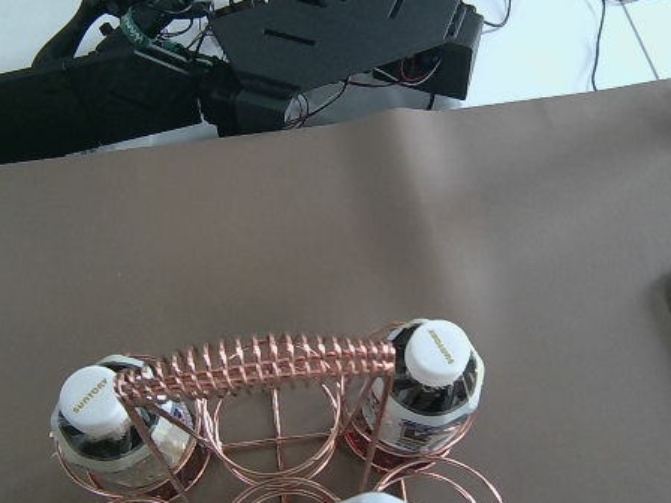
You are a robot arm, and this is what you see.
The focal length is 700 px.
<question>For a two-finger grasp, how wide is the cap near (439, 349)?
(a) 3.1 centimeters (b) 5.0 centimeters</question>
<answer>(a)</answer>
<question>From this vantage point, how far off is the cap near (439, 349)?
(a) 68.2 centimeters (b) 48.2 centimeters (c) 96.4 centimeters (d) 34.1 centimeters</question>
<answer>(d)</answer>
